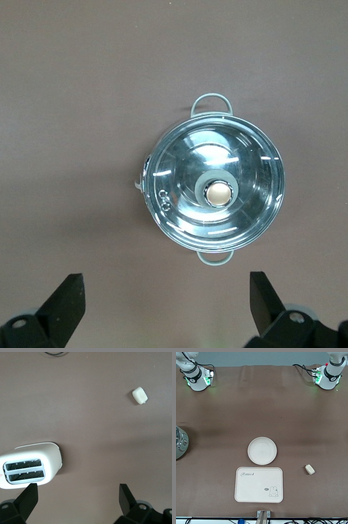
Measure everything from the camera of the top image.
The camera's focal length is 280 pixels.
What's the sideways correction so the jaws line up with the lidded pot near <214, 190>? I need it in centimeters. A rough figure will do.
right by 6 centimeters

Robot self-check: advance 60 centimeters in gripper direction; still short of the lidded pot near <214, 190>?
no

